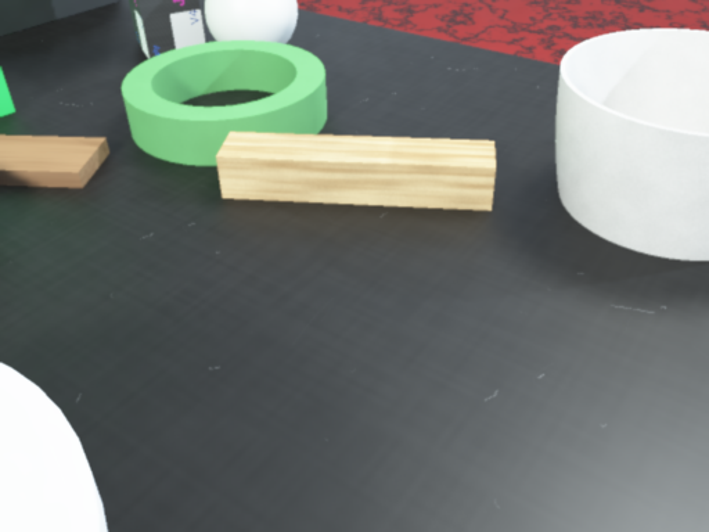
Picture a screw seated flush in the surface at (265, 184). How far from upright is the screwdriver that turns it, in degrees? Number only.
90
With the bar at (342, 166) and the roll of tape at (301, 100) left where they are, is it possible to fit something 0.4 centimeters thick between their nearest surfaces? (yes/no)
Yes
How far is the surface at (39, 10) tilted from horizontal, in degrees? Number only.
90
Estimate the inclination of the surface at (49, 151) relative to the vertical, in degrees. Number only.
90
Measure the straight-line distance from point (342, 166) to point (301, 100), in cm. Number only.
6.2
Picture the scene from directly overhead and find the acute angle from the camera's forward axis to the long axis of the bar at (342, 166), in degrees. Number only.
82
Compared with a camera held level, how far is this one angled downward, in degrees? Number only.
37
